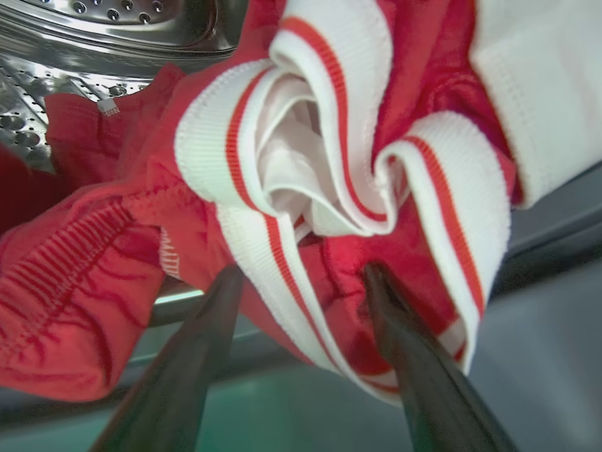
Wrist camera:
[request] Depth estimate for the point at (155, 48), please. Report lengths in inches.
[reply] I'd say 10.6 inches.
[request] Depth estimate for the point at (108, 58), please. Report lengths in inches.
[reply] I'd say 10.4 inches.
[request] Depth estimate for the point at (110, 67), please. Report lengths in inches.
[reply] I'd say 10.4 inches.
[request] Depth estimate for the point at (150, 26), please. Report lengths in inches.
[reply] I'd say 10.1 inches.
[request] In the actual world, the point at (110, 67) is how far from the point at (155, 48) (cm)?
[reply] Somewhere around 4.2 centimeters.
